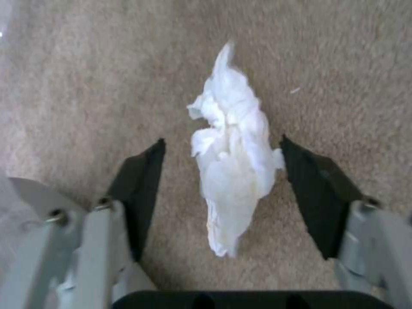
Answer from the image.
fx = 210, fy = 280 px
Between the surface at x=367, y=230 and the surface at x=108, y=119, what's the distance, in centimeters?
about 23.6 centimeters
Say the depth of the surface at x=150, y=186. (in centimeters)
about 10.1 centimeters
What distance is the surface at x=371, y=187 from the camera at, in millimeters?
about 125 millimeters
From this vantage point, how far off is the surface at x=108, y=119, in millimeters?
about 233 millimeters
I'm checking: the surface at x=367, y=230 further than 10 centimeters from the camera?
no
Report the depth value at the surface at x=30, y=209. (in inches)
about 6.8 inches
